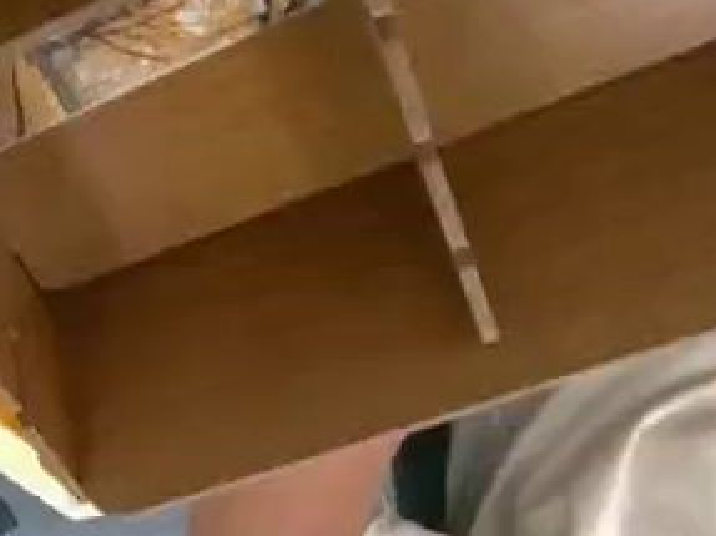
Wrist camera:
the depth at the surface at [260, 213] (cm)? 26.7
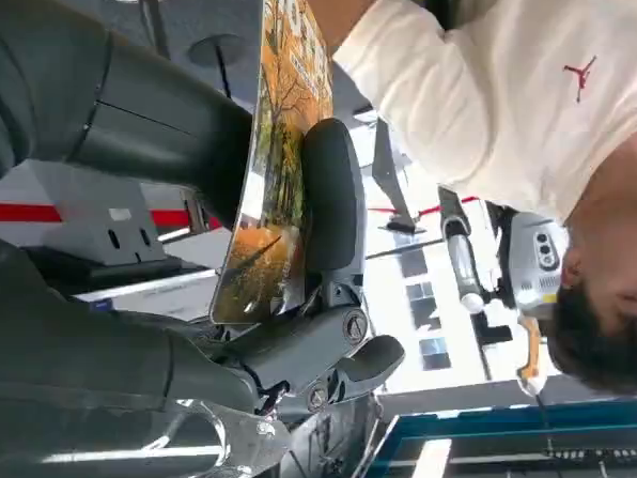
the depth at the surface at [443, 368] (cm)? 550.2
